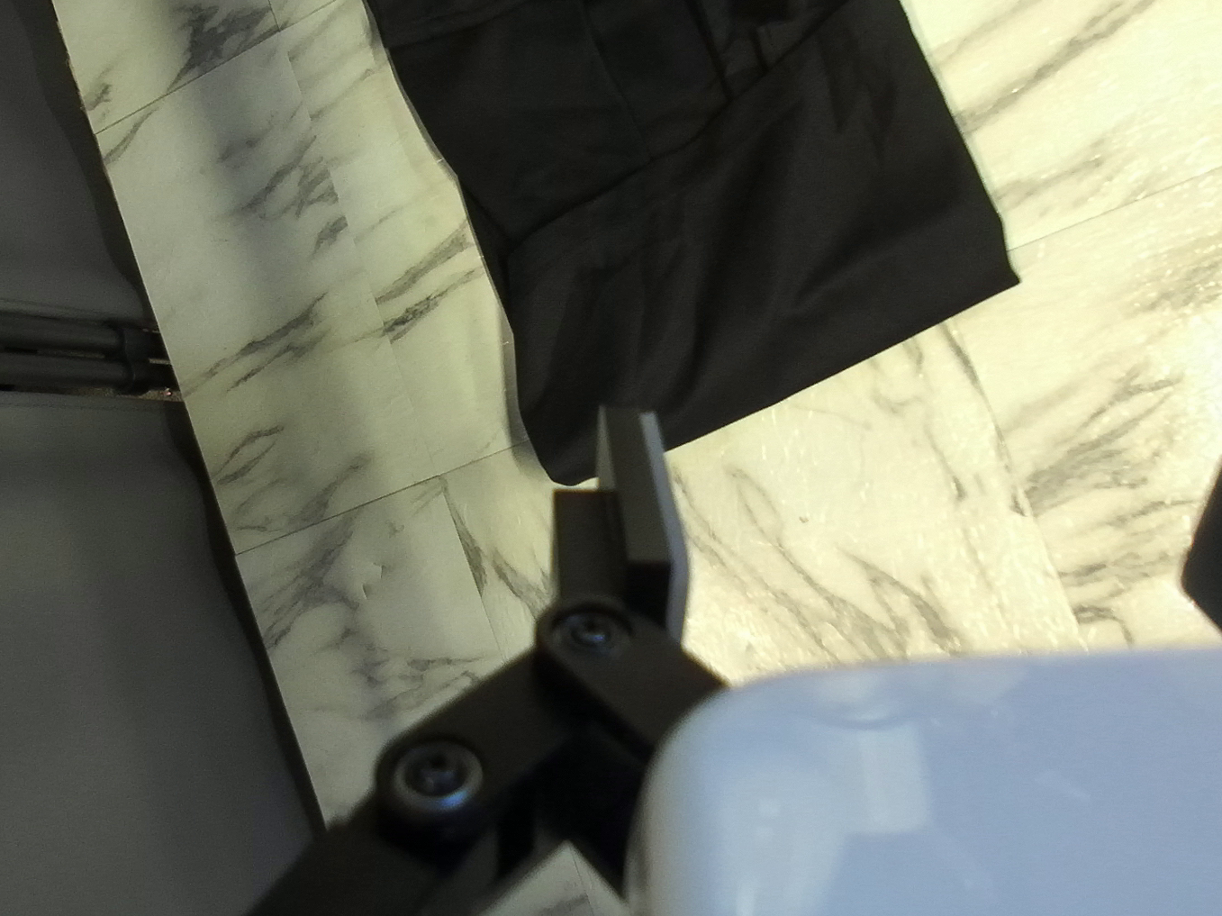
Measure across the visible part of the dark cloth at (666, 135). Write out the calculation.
Actual size ~ 25.9 cm
Edges: (468, 210), (915, 42)
Size in pixels = sqrt((915 - 468)**2 + (210 - 42)**2) = 478 px
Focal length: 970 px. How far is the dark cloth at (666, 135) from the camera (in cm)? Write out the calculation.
Depth = focal length * actual size / size in pixels = 970 * 25.9 / 478 = 52.6 cm
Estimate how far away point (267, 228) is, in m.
0.640
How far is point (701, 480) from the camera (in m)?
0.560
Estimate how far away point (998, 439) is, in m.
0.513
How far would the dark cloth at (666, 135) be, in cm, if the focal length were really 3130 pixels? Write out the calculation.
Depth = focal length * actual size / size in pixels = 3130 * 25.9 / 478 = 169.6 cm
